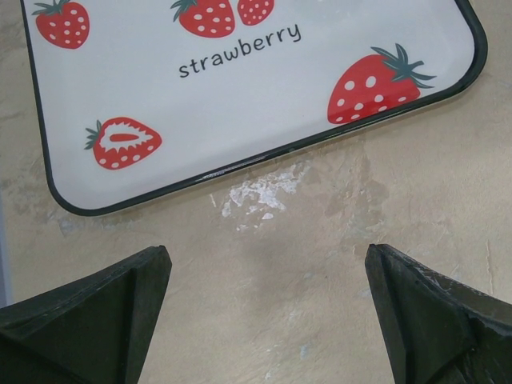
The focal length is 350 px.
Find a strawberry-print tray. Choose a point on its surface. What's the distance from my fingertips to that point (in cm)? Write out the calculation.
Where the fingertips would meet: at (268, 253), depth ≈ 14.8 cm
Strawberry-print tray: at (188, 87), depth ≈ 28.8 cm
Forward = object depth - fingertip depth = 28.8 - 14.8 = 14.0 cm
Right of the fingertips ≈ -7.5 cm
Down from the fingertips ≈ -11.5 cm
Straight-line distance = sqrt(forward^2 + right^2 + down^2) = sqrt(14.0^2 + (-7.5)^2 + (-11.5)^2) = 19.6 cm
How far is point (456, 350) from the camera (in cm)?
7.6
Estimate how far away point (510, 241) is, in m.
0.237
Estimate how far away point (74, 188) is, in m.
0.275
